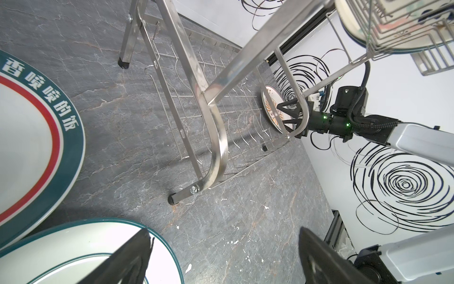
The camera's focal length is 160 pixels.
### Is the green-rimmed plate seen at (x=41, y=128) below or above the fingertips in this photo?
above

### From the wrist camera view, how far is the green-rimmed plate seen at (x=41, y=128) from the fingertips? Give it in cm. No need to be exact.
22

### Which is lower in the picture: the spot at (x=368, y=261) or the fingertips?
the spot at (x=368, y=261)

